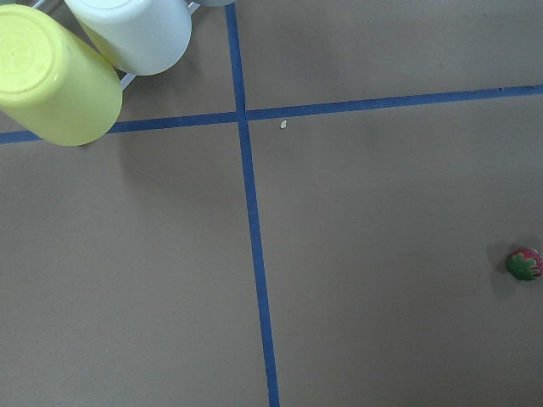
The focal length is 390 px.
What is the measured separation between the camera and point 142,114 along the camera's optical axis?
370 millimetres

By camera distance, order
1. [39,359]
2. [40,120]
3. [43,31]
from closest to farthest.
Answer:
[43,31] → [40,120] → [39,359]

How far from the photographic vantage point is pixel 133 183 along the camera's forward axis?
1.208ft

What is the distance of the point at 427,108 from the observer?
15.53 inches

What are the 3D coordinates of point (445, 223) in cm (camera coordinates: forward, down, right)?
(39.5, 1.8, 17.3)

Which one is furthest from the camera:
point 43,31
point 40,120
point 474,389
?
point 474,389

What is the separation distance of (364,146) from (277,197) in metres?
0.099

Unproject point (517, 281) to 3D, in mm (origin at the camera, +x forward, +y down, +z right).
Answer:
(401, 77, 250)

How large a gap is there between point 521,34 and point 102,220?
0.458m

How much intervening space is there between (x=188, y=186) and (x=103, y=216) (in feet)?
0.272

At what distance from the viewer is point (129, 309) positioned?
367 mm

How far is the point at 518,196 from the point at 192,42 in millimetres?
359

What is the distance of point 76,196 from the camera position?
0.364 meters

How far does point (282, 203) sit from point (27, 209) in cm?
23.5

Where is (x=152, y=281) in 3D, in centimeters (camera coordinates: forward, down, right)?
(36.9, 7.0, -11.2)

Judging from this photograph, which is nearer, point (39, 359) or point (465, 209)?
point (39, 359)

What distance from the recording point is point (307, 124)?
1.259 feet

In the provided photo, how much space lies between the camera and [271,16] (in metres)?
0.382

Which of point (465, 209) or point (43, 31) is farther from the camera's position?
point (465, 209)

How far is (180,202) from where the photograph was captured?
372mm

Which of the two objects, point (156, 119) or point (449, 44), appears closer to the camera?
point (156, 119)

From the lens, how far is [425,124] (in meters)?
0.394

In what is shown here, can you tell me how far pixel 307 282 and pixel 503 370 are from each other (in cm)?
22.2
